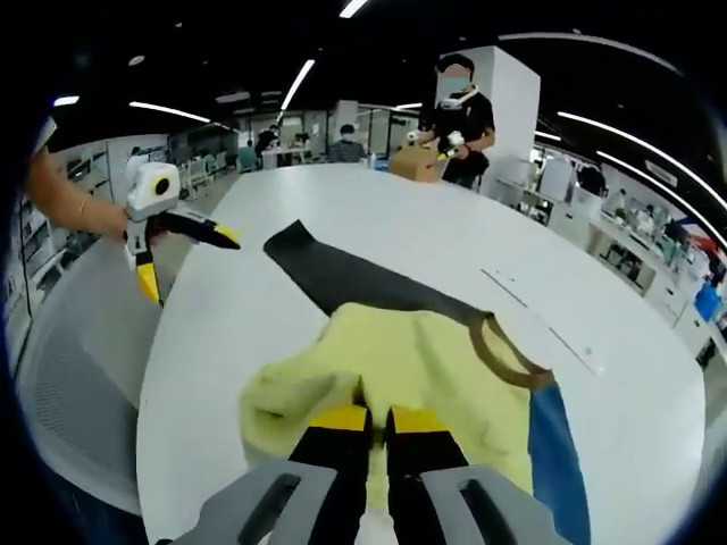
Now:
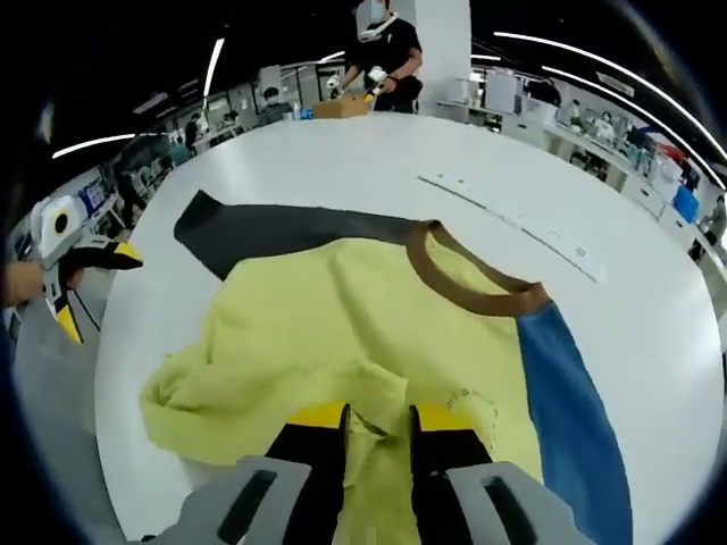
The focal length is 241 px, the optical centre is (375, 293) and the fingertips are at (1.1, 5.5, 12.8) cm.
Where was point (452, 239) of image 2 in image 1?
[500, 329]
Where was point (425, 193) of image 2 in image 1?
[482, 283]
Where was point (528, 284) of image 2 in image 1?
[543, 370]
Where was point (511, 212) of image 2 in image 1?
[544, 313]
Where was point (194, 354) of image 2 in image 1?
[293, 367]
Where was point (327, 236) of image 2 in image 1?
[414, 304]
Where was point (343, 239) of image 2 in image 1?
[427, 311]
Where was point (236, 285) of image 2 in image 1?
[342, 321]
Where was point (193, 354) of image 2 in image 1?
[292, 366]
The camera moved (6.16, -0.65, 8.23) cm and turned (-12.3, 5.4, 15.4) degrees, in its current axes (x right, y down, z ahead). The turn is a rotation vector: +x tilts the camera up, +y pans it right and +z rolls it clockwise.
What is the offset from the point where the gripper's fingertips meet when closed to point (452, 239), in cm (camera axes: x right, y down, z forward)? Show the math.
In image 1: (500, 329)
Lens distortion: too large to triangulate
Depth by eye ≈ 21.9 cm
Right of the camera ≈ 7.4 cm
Down from the camera ≈ -5.2 cm
From the fingertips = (right, down, depth) - fingertips = (7.4, -5.2, 21.9) - (1.1, 5.5, 12.8) = (6.3, -10.7, 9.1) cm
Between the fingers? no
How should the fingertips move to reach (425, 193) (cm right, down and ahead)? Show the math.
In image 1: (482, 283)
Lens distortion: too large to triangulate
Depth by eye ≈ 29.5 cm
Right of the camera ≈ 6.6 cm
Down from the camera ≈ -13.2 cm
From the fingertips = (right, down, depth) - fingertips = (6.6, -13.2, 29.5) - (1.1, 5.5, 12.8) = (5.5, -18.7, 16.7) cm
Between the fingers? no
